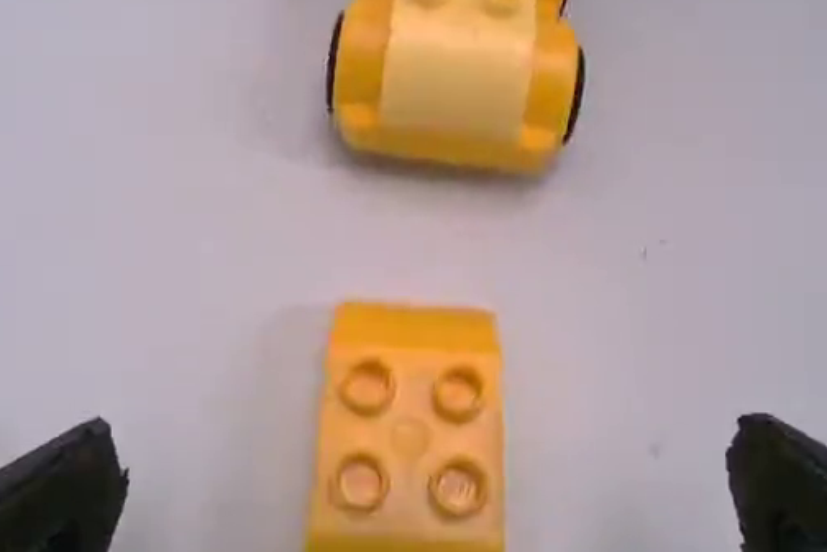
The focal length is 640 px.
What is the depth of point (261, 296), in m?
0.145
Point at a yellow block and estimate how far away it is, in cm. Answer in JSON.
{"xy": [407, 493], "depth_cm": 10.3}
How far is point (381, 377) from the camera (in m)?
0.114
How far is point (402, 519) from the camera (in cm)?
10.1
